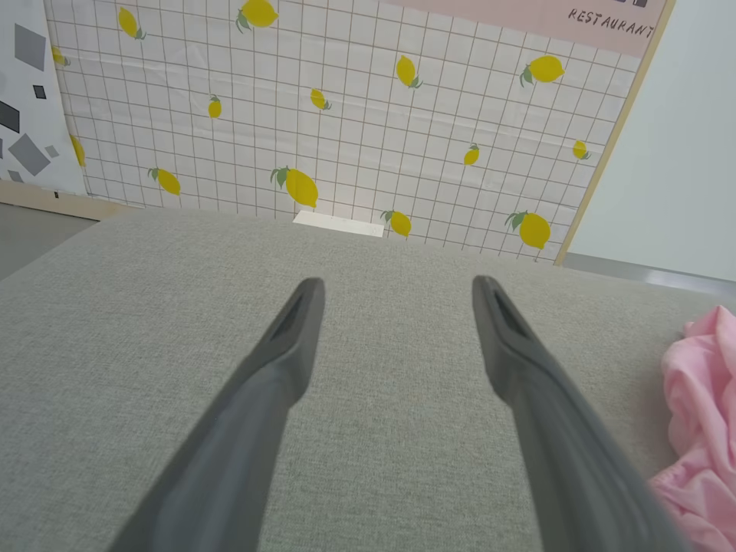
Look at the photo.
**camera to the point at (131,278) distance pls**
317 mm

**Which of the point at (127,102) and the point at (19,384) is the camera farther from?**
the point at (127,102)

**Using depth, how far is the point at (127,102) from the point at (19,384)?**
851 mm

**How far from the camera would you say the point at (494,332) is?**
87 mm

**I'm checking: the point at (590,438) further than 30 mm from the camera?**
yes

**Between the point at (590,438) and the point at (131,278), how far is it?**
348 mm

**From where this photo was taken, how far away is the point at (117,330)?**
265 mm

**In three-dimensional space, how far apart are the point at (513,198) and the point at (494,332)?**
867 mm

